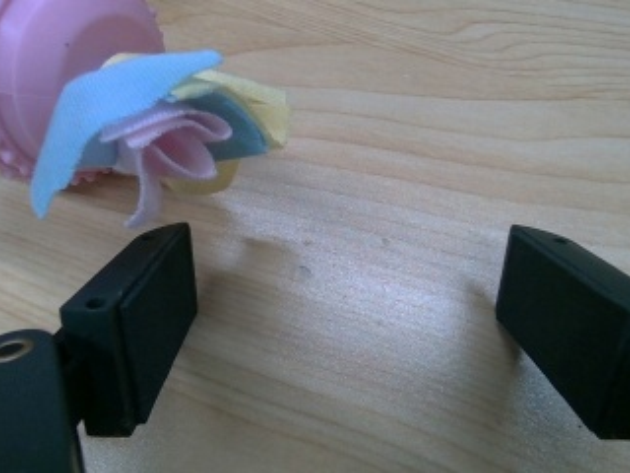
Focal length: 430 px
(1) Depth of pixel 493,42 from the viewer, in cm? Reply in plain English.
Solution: The depth is 14.8 centimeters.
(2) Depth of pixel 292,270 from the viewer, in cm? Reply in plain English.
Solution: The depth is 10.7 centimeters.
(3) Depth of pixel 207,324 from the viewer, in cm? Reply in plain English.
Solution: The depth is 10.0 centimeters.
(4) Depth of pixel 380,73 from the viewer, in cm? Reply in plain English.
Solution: The depth is 14.0 centimeters.
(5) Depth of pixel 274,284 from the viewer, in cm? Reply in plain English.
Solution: The depth is 10.5 centimeters.
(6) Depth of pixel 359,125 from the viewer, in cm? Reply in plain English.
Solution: The depth is 12.9 centimeters.
